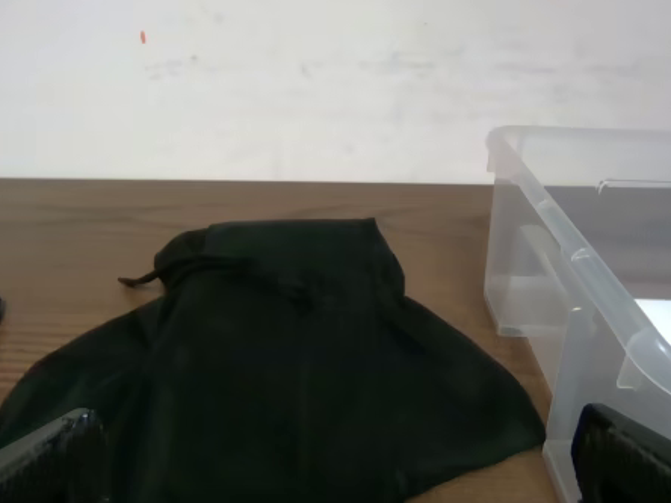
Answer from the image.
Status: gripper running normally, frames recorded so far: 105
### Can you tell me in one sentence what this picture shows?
A dark piece of fabric, possibly a bag or garment, is spread on a brown wood-look surface beside a clear container, with a whitish wall behind.

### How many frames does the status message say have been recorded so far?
The status message says 105 frames have been recorded so far.

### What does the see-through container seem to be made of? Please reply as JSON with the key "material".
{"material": "plastic"}

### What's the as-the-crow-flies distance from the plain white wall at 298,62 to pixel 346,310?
0.303 metres

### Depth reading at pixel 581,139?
0.355 metres

